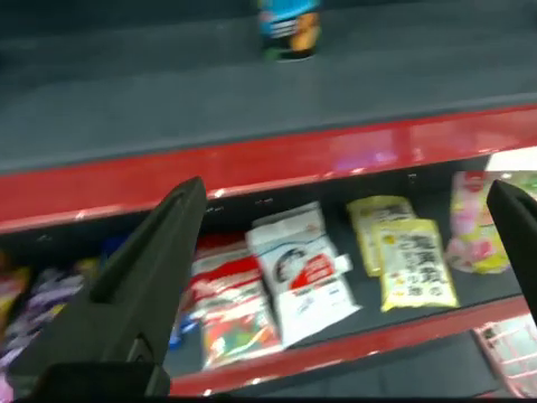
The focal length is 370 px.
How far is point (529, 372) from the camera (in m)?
0.958
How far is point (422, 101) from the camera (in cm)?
32.2
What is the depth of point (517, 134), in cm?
33.4
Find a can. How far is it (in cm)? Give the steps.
Pixel: (298, 46)
Endpoints: (261, 30), (319, 30)
Span in the image = 319 - 261 = 58 px
Physical span ≈ 6.2 cm
Depth = focal length · physical span / span in the image = 370 · 6.2 / 58 = 39.6 cm
